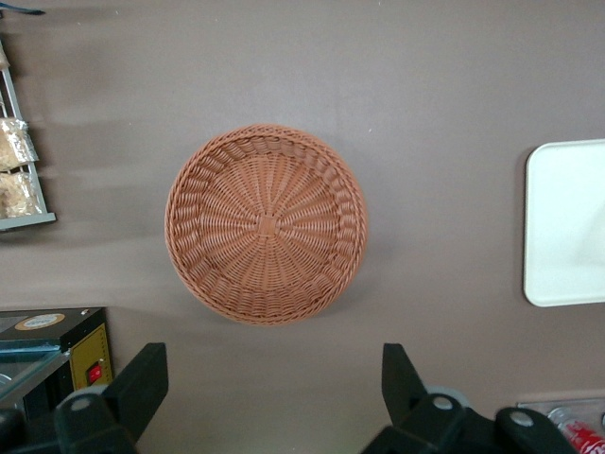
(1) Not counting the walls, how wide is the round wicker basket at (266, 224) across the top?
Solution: 0.273 m
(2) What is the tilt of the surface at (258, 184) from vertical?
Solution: 88 deg
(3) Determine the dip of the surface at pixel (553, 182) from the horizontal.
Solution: 0 deg
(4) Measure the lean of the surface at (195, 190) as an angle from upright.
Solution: 39 deg
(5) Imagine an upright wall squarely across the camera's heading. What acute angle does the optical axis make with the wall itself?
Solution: 8 deg
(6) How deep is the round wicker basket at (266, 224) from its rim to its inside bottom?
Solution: 0.044 m
